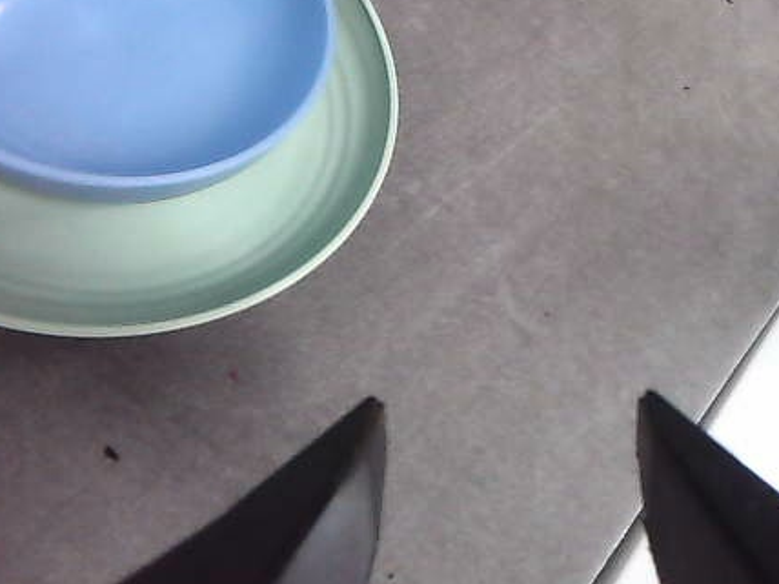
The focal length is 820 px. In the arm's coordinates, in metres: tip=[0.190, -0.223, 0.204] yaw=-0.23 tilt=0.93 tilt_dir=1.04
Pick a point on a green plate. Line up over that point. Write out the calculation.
Green plate: pixel (17, 257)
Spot straight below the gripper: (308, 569)
Gap right in the picture ≈ -0.104 m
Gap up in the picture ≈ 0.083 m
Picture right, in the arm's axes = (cos(yaw), sin(yaw)) = (cos(-0.23), sin(-0.23)) = (0.974, -0.228)
Picture up, in the arm's axes = (-sin(yaw), cos(yaw)) = (0.228, 0.974)
Move = gap right × picture right + gap up × picture up = -0.104 × (0.974, -0.228) + 0.083 × (0.228, 0.974) = (-0.082, 0.105) m
New position = tip + move = (0.190, -0.223) + (-0.082, 0.105) = (0.108, -0.118) m
Length of the move = √((-0.082)² + 0.105²) = 0.133 m
Lined up before moving (within 0.02 m)? 0.133 ≥ 0.02, so no
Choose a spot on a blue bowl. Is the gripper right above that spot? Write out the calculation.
Blue bowl: pixel (126, 2)
Spot straight below the gripper: (308, 569)
Gap right in the picture ≈ -0.094 m
Gap up in the picture ≈ 0.188 m
Picture right, in the arm's axes = (cos(yaw), sin(yaw)) = (cos(-0.23), sin(-0.23)) = (0.974, -0.228)
Picture up, in the arm's axes = (-sin(yaw), cos(yaw)) = (0.228, 0.974)
Move = gap right × picture right + gap up × picture up = -0.094 × (0.974, -0.228) + 0.188 × (0.228, 0.974) = (-0.049, 0.205) m
New position = tip + move = (0.190, -0.223) + (-0.049, 0.205) = (0.141, -0.018) m
Length of the move = √((-0.049)² + 0.205²) = 0.211 m
Lined up (within 0.02 m)? 0.211 ≥ 0.02, so no
